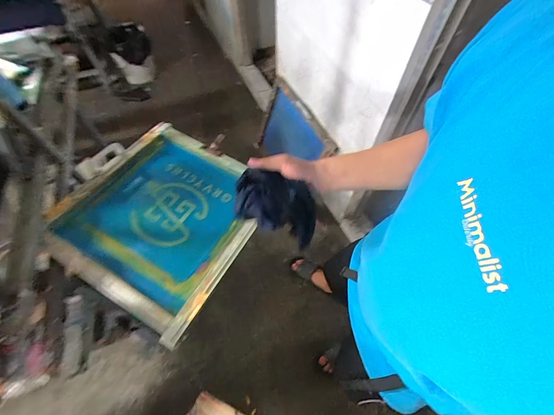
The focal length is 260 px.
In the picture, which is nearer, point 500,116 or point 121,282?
point 500,116

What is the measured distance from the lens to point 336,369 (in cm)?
117.3

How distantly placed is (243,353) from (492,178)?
1293 mm

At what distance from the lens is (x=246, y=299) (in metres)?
1.390

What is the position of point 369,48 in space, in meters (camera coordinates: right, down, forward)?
(0.329, -0.568, 0.938)

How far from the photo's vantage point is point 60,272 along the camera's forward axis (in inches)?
28.70

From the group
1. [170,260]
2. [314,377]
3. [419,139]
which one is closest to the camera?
[419,139]

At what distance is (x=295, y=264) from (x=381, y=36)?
3.474 ft

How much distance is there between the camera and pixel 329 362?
3.854ft

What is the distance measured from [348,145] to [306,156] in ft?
1.952

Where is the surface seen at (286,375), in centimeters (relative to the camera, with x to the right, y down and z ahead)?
(4.6, 81.3, 127.2)

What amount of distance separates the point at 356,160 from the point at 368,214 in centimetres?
105.7

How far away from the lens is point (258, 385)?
4.005 feet

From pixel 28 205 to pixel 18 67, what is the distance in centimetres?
72.6

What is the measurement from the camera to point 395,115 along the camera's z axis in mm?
835

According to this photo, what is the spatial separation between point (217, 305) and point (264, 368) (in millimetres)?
378

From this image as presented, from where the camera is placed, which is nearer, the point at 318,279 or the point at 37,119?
the point at 37,119

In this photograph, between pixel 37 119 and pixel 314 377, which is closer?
pixel 37 119

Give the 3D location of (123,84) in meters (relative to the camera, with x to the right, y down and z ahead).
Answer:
(-1.321, -1.058, 2.262)

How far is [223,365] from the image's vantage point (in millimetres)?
1248

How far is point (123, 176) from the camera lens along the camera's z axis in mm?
912

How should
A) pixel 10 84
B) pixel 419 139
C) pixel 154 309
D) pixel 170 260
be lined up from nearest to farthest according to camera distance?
pixel 419 139 → pixel 154 309 → pixel 170 260 → pixel 10 84

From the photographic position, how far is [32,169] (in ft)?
2.524
